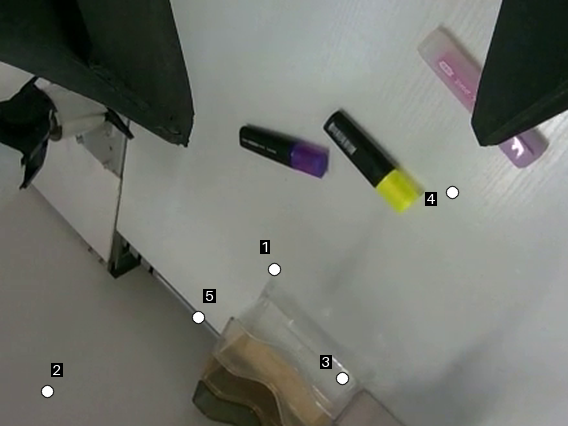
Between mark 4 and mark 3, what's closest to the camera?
mark 4
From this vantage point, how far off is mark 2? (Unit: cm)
71.3
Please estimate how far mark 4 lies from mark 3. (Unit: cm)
29.5
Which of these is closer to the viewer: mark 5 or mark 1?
mark 1
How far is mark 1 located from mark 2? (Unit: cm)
37.5
